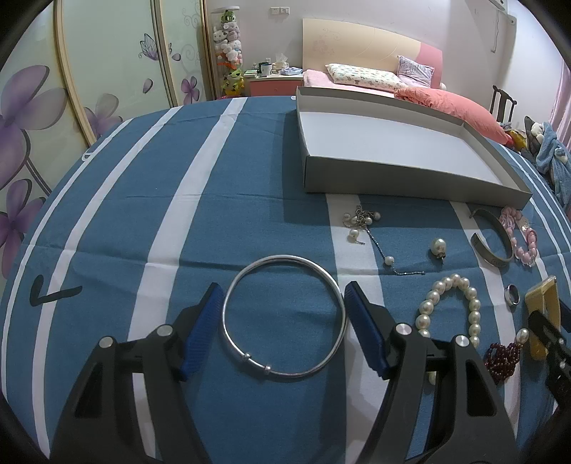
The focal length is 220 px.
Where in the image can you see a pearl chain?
(363, 221)

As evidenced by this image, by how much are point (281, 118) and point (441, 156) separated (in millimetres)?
224

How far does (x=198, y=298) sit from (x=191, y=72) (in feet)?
6.120

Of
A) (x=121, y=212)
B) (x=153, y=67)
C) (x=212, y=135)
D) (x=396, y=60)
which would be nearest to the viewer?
(x=121, y=212)

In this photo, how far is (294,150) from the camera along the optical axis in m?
0.217

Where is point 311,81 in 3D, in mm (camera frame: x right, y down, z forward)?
(203, -1148, 1381)

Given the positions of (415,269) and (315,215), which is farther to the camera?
(315,215)

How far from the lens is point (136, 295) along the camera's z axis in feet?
0.390

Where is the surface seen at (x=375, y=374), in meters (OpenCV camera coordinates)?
(0.048, 0.076, 0.092)

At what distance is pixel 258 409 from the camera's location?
0.273 feet

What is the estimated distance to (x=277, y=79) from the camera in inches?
58.38

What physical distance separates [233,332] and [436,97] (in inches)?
54.87

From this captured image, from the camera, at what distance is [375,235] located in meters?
0.149

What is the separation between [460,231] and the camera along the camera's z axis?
0.495 feet

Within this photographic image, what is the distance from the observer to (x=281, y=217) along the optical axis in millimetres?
159

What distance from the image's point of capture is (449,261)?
0.133 meters

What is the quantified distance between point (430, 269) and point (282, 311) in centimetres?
10.7

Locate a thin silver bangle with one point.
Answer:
(284,259)

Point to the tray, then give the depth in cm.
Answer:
[392, 175], 15.3 cm
